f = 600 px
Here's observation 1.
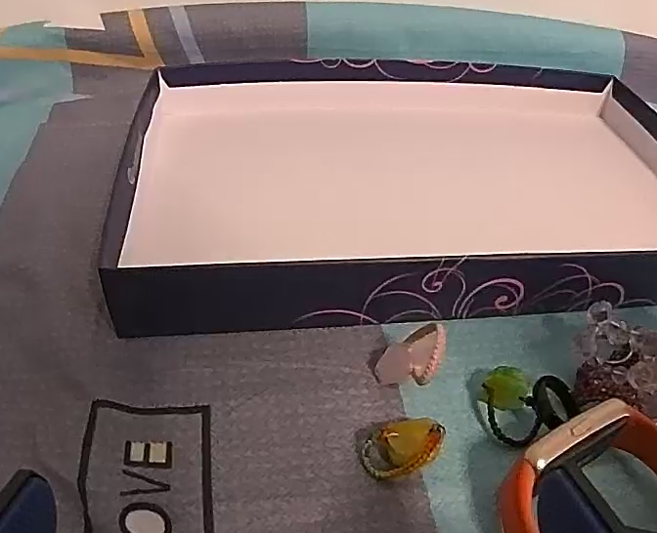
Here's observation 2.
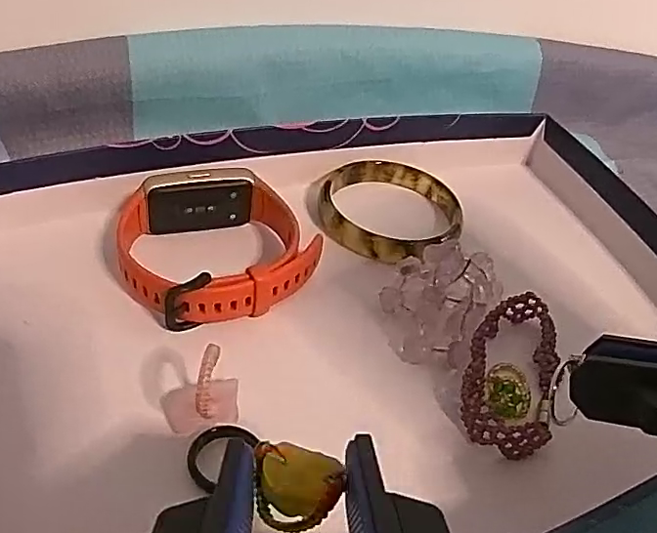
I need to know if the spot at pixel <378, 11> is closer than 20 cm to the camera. no
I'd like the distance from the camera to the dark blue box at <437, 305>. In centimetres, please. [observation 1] approx. 21.4 cm
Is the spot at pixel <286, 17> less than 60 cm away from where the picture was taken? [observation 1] yes
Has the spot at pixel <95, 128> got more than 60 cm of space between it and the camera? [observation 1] no
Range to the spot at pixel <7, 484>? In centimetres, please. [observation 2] approx. 14.2 cm
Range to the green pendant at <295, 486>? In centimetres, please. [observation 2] approx. 11.4 cm
